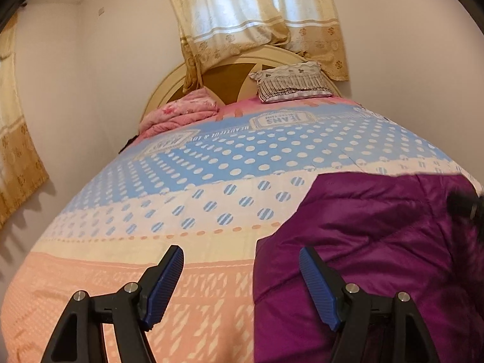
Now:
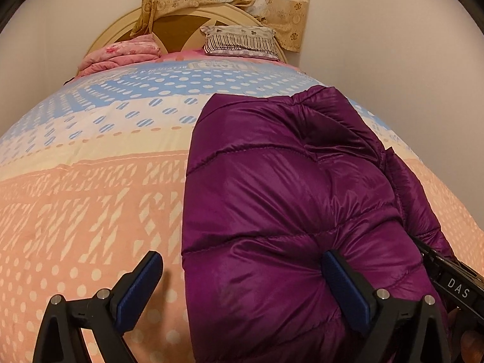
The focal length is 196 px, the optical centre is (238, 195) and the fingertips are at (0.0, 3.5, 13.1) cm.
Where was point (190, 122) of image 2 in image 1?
[268, 218]
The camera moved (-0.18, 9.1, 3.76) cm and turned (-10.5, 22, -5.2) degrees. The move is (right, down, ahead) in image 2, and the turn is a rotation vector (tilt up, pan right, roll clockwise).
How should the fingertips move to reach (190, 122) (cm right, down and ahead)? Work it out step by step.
Same point in image 1: (268, 218)
Lens distortion: too large to triangulate
Depth ≈ 28.4 cm
Right of the camera ≈ -7.5 cm
Down from the camera ≈ -11.4 cm
From the fingertips = (right, down, depth) − fingertips = (-7.5, -11.4, 28.4) − (0.0, 3.5, 13.1) = (-7.5, -14.9, 15.3) cm
Would the fingertips close on that exact spot? no
